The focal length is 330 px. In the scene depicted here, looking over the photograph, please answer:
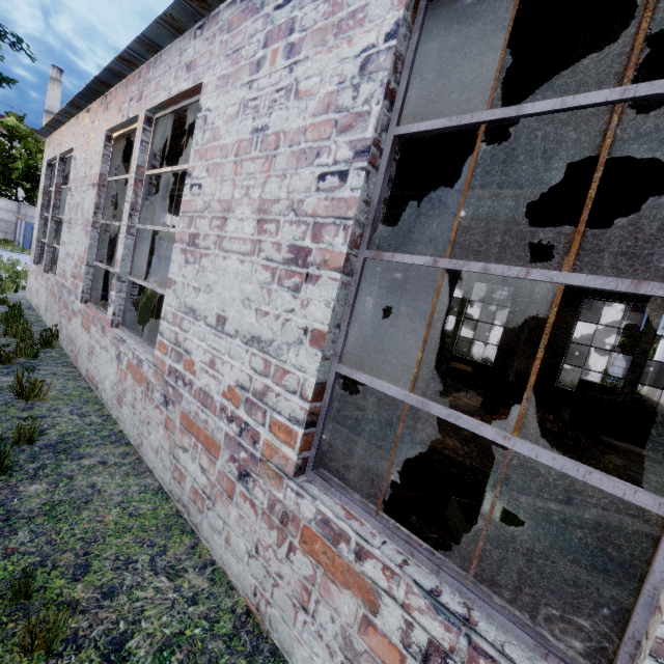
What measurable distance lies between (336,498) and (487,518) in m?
1.33

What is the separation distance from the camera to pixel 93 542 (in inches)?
106

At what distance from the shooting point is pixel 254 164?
2.83 m

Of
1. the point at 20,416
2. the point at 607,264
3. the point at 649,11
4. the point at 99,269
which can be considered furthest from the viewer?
the point at 607,264

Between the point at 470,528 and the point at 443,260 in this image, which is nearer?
the point at 443,260

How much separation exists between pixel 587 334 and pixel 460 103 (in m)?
20.5

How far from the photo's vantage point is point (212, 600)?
8.06 feet

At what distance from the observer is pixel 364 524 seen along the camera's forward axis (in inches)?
77.9

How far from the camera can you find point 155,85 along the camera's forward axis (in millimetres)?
4500

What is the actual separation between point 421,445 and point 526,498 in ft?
12.5

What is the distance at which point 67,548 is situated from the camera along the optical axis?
259 cm

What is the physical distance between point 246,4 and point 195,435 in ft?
13.3

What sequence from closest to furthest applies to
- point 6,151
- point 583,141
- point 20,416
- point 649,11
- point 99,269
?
point 649,11, point 583,141, point 20,416, point 99,269, point 6,151

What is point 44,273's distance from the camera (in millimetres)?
9016

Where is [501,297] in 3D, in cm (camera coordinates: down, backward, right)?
(-232, -2212, 1130)

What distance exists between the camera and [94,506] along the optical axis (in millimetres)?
3051

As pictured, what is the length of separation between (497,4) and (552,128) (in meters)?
1.60

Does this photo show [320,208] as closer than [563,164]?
Yes

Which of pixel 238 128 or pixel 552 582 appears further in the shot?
pixel 238 128

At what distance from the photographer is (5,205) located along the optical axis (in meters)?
28.7

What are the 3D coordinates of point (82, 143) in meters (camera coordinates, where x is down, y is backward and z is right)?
(-4.01, -7.08, -5.32)

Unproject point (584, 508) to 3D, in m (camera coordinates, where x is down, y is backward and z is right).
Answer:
(1.30, -2.45, 1.86)

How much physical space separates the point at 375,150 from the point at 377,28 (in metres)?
0.76
